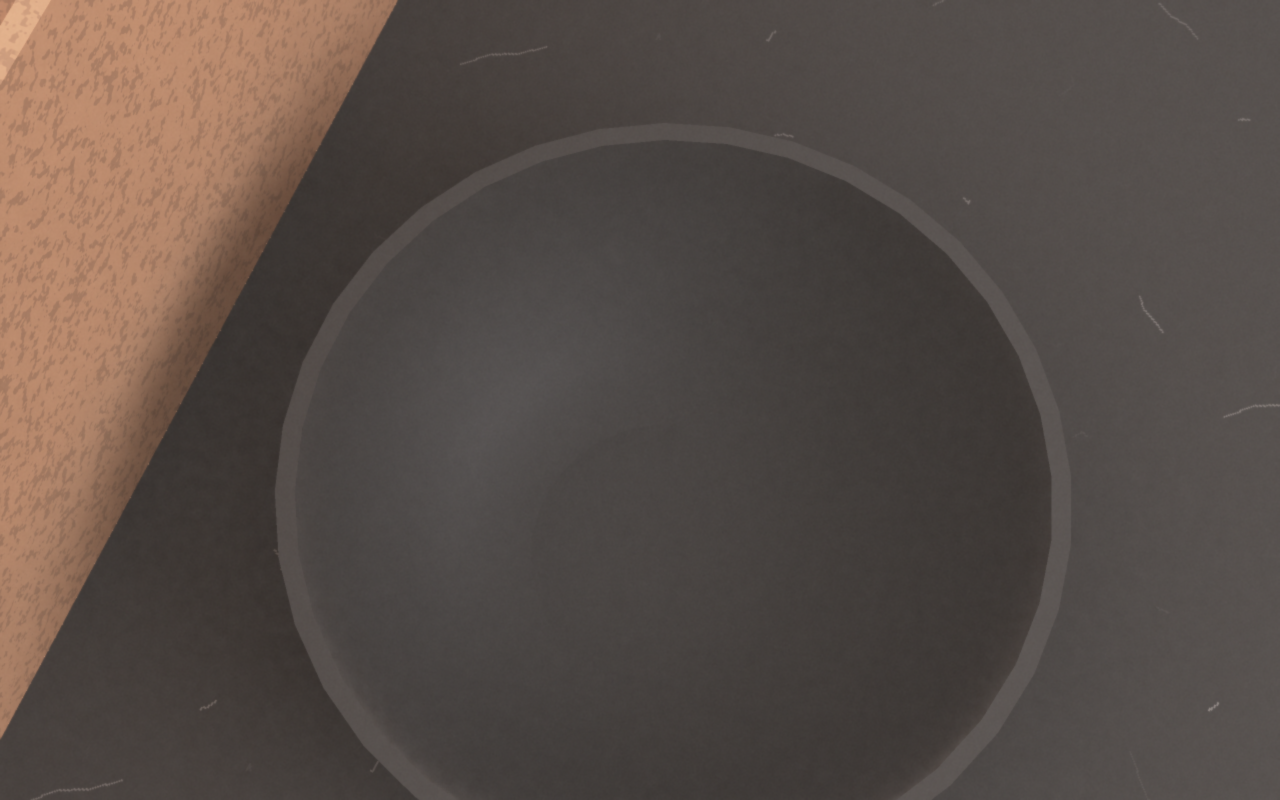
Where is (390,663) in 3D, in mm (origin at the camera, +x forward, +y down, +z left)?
(341, 42, 40)

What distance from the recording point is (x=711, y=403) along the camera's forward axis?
375mm

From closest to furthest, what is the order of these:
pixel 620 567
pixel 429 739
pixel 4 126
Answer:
pixel 4 126 < pixel 429 739 < pixel 620 567

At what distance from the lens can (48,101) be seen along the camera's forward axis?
0.280 m

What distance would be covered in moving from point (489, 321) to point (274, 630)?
6.4 centimetres

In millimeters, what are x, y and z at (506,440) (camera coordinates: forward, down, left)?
(371, 7, 23)

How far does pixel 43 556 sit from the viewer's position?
345 millimetres

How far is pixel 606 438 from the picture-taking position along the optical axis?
37.4cm

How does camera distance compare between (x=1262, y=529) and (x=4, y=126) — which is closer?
(x=4, y=126)

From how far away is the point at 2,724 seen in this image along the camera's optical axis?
14.09 inches

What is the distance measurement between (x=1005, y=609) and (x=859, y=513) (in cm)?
4.0

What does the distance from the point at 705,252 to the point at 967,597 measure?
73 mm

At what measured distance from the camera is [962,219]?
0.392 m

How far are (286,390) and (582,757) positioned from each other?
0.280ft

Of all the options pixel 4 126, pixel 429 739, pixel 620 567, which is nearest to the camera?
pixel 4 126

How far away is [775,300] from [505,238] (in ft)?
0.158

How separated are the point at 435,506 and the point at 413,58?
0.298 ft

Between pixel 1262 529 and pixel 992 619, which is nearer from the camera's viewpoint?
pixel 992 619

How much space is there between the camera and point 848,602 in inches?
14.32

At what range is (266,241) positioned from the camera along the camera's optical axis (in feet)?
1.274

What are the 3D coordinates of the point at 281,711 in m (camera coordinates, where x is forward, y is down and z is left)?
(0.362, 0.052, 0.060)

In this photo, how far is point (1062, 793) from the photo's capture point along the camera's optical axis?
359 millimetres

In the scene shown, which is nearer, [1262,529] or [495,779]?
[495,779]
